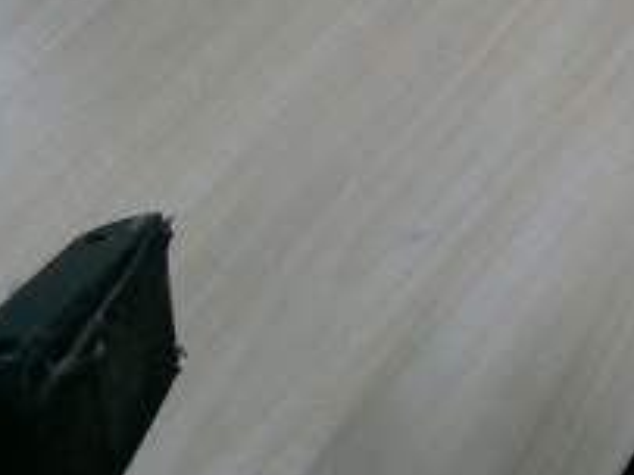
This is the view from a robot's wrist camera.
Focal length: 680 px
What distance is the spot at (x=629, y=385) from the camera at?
About 11.9cm

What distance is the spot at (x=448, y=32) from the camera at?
About 16.8cm

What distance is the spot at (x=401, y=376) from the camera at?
About 13.2cm

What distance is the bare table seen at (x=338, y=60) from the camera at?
About 17.3cm

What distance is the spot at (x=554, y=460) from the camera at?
About 11.7cm

